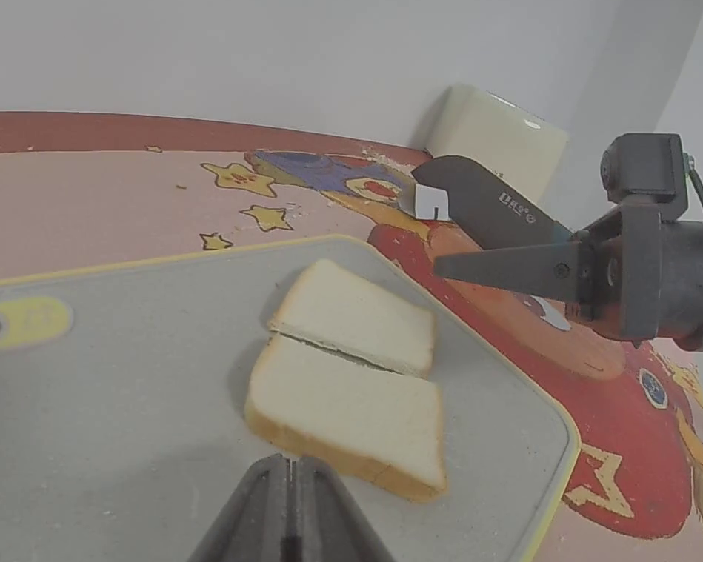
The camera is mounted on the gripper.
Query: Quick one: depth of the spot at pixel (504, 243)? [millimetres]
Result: That's 363 mm.
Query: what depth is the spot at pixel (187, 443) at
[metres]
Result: About 0.108 m from the camera.
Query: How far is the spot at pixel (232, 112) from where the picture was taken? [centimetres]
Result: Estimated at 42.2 cm.
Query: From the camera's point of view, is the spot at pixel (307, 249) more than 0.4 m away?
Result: nope
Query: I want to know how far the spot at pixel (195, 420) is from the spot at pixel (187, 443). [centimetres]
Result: It's about 0.9 cm.
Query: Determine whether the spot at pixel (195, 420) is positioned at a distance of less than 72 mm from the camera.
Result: nope
